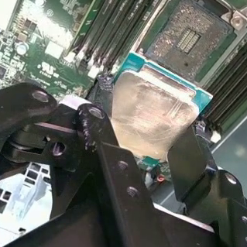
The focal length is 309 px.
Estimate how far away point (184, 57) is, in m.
0.27
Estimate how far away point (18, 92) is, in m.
0.10
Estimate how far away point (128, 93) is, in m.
0.14
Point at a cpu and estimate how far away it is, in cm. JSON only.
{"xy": [152, 105], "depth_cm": 14.3}
